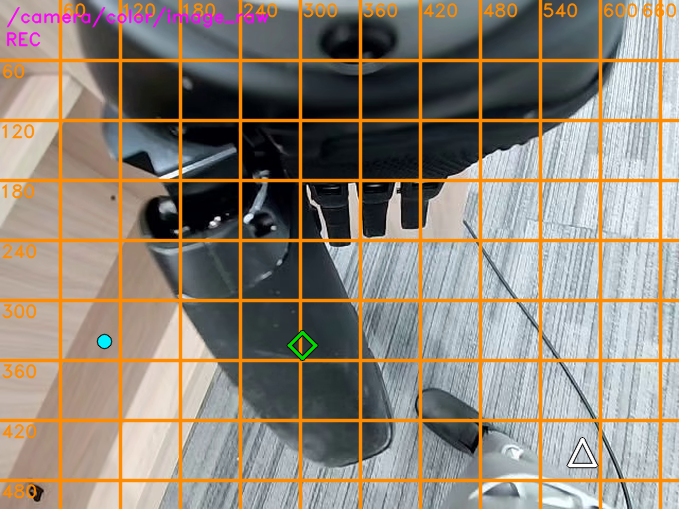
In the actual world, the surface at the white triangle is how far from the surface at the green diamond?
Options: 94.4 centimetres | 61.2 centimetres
61.2 centimetres

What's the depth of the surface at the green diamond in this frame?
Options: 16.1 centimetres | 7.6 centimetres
7.6 centimetres

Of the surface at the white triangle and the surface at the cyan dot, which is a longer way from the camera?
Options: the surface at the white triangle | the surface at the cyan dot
the surface at the cyan dot

